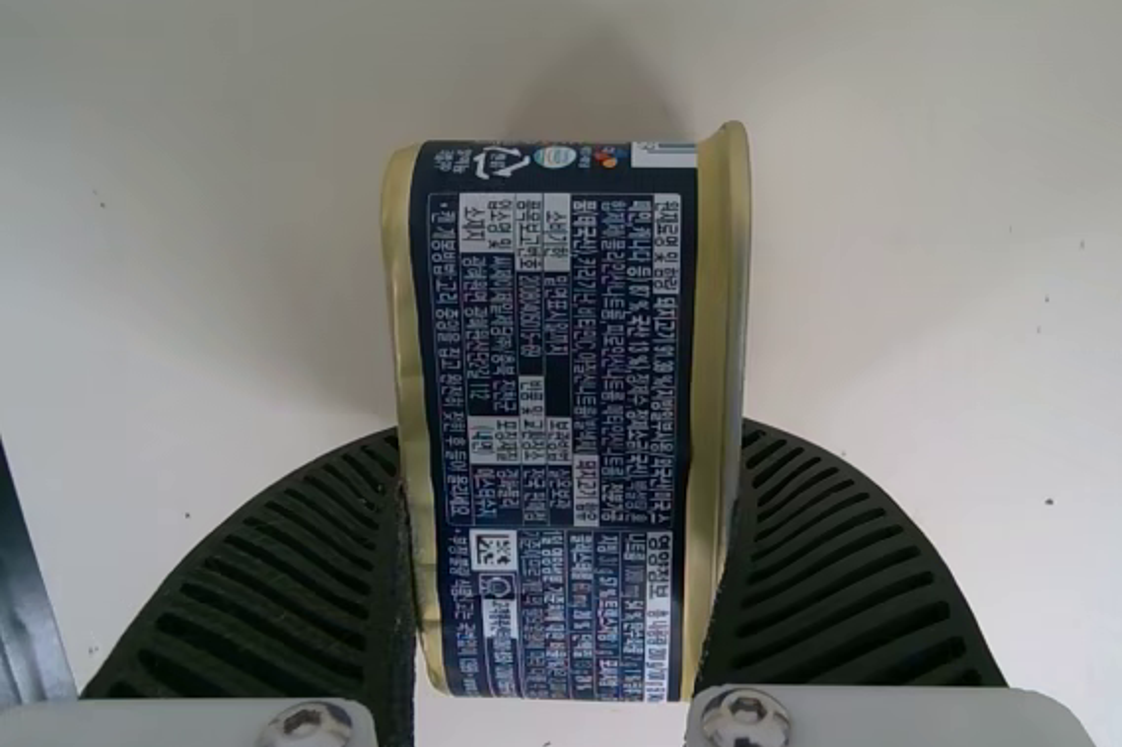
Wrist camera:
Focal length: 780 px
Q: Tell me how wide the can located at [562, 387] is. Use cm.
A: I'd put it at 4.7 centimeters.
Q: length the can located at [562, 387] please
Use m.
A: Roughly 0.080 meters at its longest.
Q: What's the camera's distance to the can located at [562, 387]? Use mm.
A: 104 millimeters.
